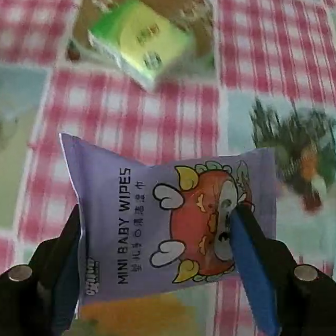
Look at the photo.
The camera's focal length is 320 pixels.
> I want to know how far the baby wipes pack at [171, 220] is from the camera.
About 107 mm.
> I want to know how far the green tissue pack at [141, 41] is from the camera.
About 198 mm.
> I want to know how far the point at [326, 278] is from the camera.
About 74 mm.
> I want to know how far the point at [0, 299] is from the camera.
About 64 mm.
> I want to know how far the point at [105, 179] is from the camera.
About 100 mm.
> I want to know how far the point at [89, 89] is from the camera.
About 210 mm.
